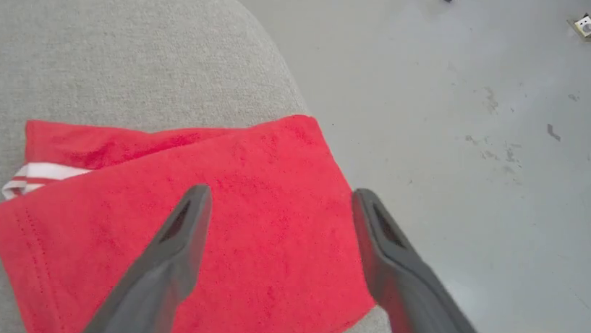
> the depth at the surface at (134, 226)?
177 millimetres
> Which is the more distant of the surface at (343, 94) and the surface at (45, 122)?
the surface at (343, 94)
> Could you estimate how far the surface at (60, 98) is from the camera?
219 millimetres
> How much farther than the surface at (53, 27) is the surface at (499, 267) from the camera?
516 millimetres
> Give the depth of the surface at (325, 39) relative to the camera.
932 millimetres
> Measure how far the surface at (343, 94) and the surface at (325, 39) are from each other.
178 millimetres
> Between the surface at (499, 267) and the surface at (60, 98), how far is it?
827 millimetres
